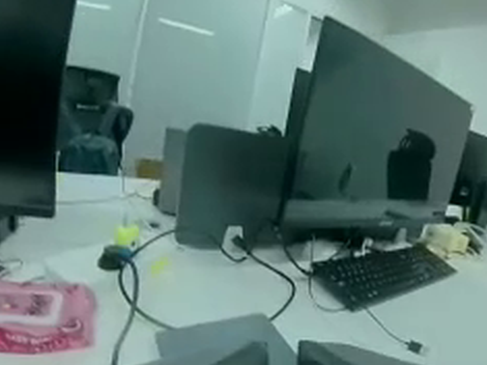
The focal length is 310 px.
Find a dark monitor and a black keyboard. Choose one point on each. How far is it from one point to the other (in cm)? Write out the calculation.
Dark monitor: at (378, 146), depth: about 65.4 cm
Black keyboard: at (374, 278), depth: about 62.1 cm
Gap across the image: about 27.7 cm
Depth gap = 65.4 - 62.1 = 3.3 cm
Distance = sqrt(gap across the image^2 + depth gap^2) = sqrt(27.7^2 + 3.3^2) = 27.9 cm
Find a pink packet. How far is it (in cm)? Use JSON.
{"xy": [5, 318], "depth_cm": 26.6}
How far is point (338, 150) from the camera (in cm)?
59.0
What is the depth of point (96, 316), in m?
0.362
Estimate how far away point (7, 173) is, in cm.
33.9
